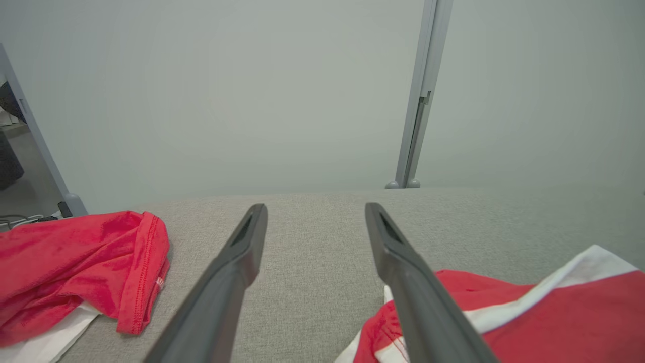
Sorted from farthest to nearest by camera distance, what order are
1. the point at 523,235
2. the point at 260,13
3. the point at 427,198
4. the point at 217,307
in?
the point at 260,13 → the point at 427,198 → the point at 523,235 → the point at 217,307

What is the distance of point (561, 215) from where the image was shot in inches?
14.64

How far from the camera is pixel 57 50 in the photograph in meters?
0.519

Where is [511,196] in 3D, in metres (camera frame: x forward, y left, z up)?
(0.435, -0.337, -0.005)

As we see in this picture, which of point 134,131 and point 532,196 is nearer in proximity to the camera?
point 532,196

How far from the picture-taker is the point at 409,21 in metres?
0.566

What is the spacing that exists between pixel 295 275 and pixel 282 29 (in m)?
0.545

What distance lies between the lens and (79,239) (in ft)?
0.799

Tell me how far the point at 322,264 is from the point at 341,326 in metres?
0.075

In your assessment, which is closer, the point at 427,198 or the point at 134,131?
the point at 427,198

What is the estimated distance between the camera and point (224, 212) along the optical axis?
0.382m

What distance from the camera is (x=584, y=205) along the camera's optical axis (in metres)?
0.405

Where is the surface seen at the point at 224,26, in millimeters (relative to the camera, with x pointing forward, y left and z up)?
(538, 218, 370)

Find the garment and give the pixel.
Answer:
(555, 322)

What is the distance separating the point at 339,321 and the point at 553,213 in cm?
39.0

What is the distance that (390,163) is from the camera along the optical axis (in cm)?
74.0

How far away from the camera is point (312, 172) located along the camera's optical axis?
0.728 metres

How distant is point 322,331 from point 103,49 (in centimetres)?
73.9
